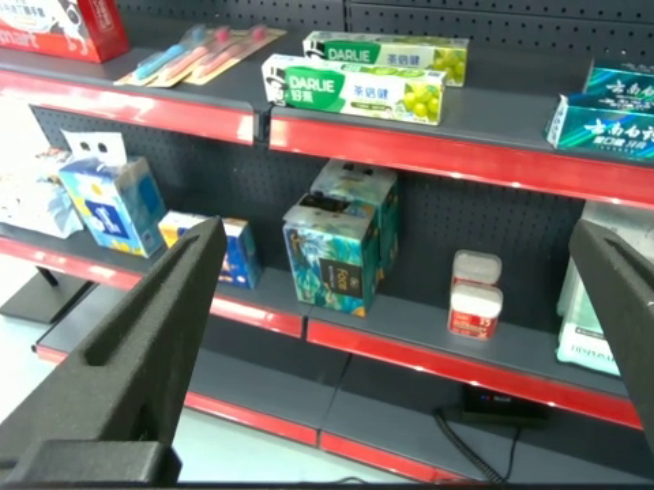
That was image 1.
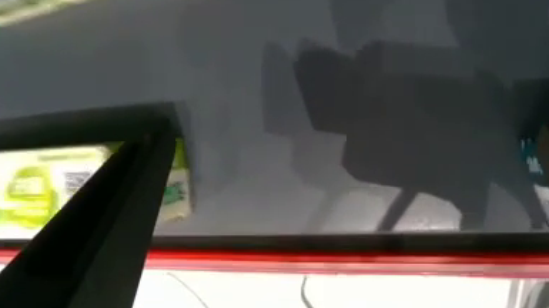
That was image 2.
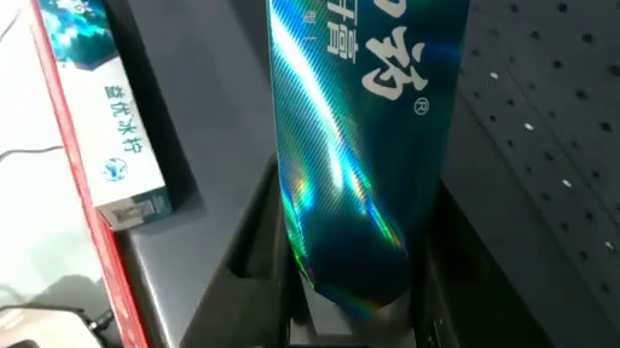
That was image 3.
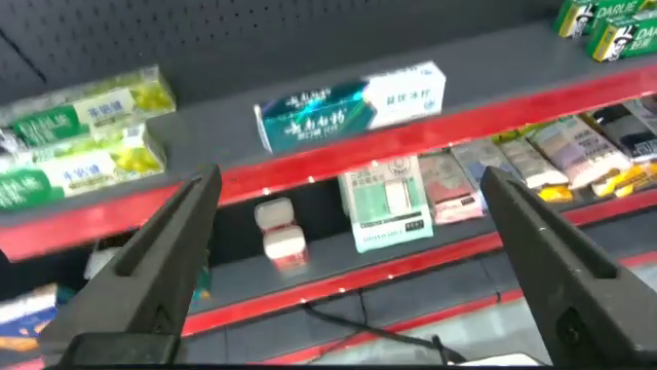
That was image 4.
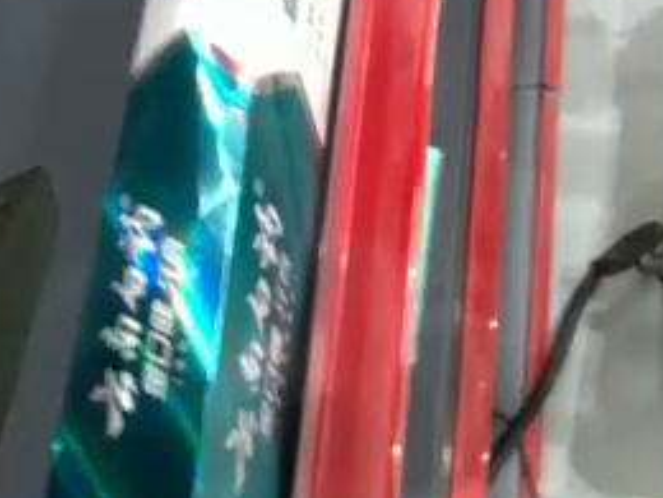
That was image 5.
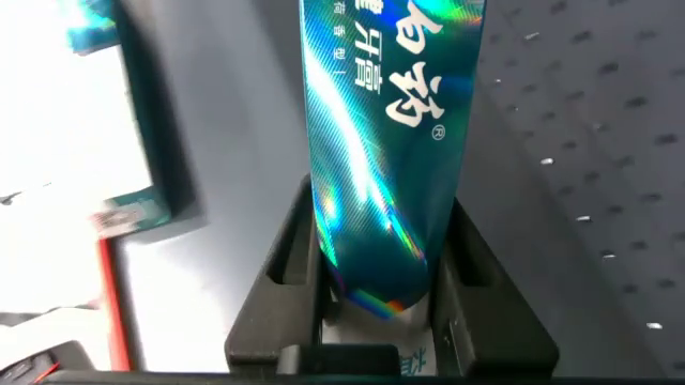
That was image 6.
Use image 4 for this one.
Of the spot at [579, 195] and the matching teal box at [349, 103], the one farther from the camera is the spot at [579, 195].
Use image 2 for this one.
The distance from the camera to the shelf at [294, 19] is 19 cm.
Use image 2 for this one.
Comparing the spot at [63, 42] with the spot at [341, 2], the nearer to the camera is the spot at [341, 2].
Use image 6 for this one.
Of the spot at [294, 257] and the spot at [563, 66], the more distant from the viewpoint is the spot at [563, 66].
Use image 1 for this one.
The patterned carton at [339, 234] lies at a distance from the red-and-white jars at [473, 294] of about 24 cm.
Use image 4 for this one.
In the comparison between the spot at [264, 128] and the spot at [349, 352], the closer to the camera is the spot at [264, 128].
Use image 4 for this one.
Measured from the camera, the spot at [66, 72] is 52 cm away.
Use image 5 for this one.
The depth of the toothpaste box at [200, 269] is 19 cm.
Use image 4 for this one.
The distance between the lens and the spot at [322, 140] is 40 cm.
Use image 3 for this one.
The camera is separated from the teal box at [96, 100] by 23 cm.
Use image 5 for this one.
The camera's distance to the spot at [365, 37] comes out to 25 cm.
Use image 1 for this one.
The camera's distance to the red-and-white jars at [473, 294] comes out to 71 cm.
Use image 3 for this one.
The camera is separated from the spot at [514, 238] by 31 cm.
